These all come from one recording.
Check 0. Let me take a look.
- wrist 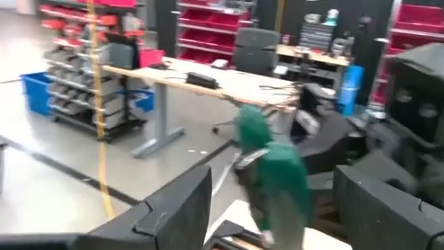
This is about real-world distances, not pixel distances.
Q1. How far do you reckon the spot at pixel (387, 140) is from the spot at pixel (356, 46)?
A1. 14.8 ft

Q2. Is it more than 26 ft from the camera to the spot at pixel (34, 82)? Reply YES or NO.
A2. NO

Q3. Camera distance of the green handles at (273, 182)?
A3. 0.3 ft

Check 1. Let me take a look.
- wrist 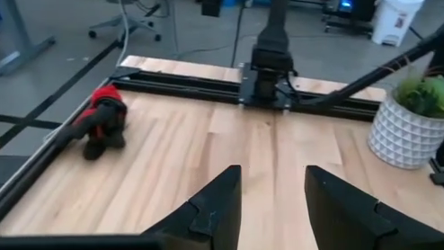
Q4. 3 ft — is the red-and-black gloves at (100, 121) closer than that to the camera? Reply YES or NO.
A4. YES

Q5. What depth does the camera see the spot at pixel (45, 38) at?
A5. 9.6 ft

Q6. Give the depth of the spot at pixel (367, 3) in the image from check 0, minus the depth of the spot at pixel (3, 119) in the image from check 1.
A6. 6.6 ft

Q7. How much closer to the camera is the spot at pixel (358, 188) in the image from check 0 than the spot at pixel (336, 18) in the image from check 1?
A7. 12.7 ft

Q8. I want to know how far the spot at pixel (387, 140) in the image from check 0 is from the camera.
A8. 0.6 ft

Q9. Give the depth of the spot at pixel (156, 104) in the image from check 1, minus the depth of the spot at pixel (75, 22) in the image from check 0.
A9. -6.8 ft

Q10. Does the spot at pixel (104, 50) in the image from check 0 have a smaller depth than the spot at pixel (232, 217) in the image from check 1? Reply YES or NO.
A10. NO

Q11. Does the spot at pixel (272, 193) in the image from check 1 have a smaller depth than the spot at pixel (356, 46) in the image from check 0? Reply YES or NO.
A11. YES

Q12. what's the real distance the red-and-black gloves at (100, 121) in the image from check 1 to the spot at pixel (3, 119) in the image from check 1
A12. 6.0 ft

